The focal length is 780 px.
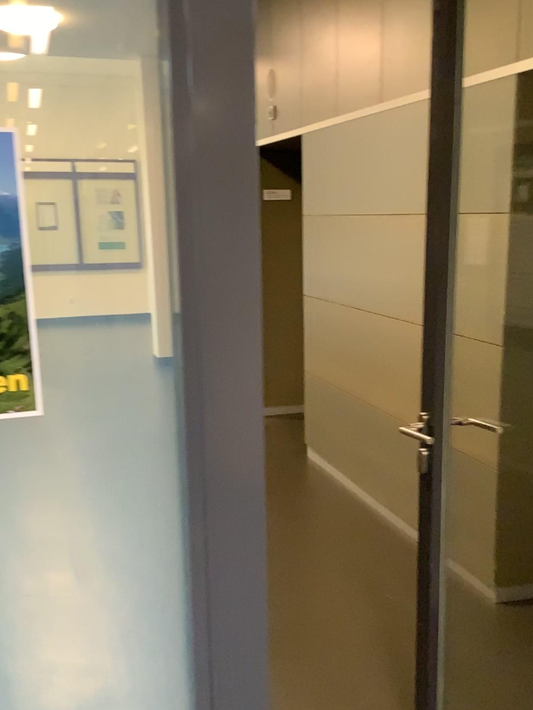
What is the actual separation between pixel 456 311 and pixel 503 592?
1207 mm

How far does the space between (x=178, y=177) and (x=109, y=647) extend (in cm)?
266

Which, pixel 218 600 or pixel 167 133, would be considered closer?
pixel 167 133

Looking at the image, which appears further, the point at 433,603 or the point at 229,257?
the point at 433,603

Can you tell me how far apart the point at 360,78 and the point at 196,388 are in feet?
11.7

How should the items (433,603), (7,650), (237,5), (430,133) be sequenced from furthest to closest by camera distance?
(7,650), (433,603), (430,133), (237,5)

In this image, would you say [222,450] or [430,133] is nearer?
[222,450]

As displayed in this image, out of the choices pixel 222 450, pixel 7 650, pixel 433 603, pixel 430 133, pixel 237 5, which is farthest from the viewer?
pixel 7 650

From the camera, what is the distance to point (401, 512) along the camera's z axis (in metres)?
3.96

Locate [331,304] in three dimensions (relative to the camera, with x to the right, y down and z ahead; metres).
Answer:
(0.40, -0.31, 4.78)

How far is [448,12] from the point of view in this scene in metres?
1.86

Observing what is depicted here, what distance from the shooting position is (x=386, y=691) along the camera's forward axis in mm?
2587

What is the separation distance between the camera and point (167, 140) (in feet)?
2.68

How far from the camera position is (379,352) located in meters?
4.02

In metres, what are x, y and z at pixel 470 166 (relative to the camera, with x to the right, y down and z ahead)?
(0.77, -0.71, 2.93)

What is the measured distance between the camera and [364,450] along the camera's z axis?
14.1ft

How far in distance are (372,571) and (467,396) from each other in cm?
96

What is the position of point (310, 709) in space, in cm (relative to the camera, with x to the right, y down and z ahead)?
(14, 118, 256)

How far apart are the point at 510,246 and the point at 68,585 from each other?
7.80 ft

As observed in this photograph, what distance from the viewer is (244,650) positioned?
3.01 feet

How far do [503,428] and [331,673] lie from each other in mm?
1170

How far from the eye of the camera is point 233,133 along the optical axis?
804mm

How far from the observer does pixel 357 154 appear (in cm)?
420
